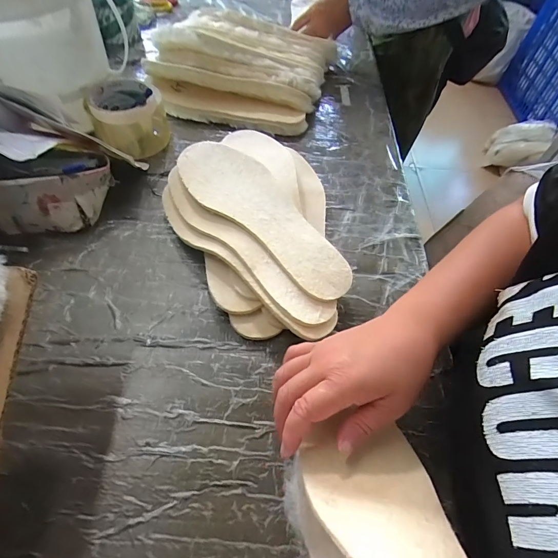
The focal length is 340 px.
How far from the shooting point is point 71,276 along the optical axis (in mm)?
394

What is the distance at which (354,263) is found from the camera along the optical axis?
420mm

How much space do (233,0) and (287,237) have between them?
0.717 metres

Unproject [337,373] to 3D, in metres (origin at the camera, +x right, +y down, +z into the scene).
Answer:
(0.043, 0.069, 0.252)

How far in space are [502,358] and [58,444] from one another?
1.186 feet

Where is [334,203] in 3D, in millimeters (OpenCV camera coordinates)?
(77, -104, 478)

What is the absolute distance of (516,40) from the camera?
2024 mm

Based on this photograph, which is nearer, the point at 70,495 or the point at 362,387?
the point at 362,387

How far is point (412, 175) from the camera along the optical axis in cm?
175.9

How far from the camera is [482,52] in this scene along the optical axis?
693 millimetres

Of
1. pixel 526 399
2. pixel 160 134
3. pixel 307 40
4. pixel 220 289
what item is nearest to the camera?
pixel 526 399

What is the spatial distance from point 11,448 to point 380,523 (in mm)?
306

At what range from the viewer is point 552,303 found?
0.729 ft

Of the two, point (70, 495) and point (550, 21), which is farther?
point (550, 21)

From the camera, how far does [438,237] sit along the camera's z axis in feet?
4.073

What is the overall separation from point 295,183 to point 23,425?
14.75 inches

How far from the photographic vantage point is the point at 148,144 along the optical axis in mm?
500

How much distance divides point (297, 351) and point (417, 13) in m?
0.613

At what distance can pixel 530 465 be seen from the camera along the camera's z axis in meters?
0.194

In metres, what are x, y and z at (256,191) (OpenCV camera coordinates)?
(-0.027, -0.106, 0.413)

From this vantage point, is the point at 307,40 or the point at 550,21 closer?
the point at 307,40

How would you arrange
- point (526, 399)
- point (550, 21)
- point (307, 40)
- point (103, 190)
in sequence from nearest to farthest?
point (526, 399) → point (103, 190) → point (307, 40) → point (550, 21)

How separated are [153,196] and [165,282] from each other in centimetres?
14.0
